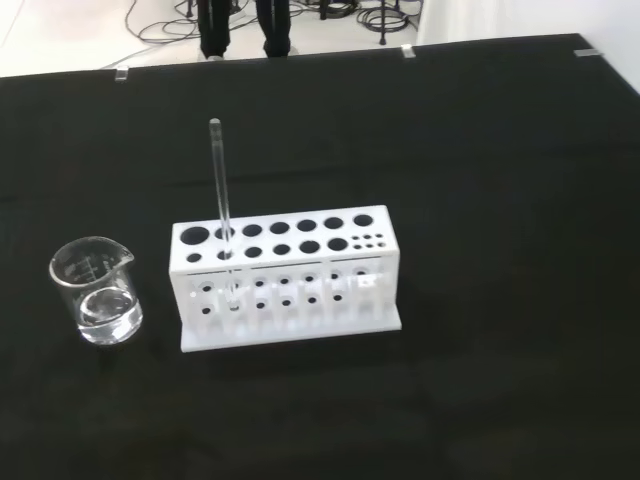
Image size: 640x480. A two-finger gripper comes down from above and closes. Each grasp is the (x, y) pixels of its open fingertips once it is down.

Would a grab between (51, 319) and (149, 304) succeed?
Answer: No

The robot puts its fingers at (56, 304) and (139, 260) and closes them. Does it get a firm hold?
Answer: Yes

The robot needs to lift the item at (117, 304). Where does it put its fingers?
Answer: [[50, 295], [142, 261]]

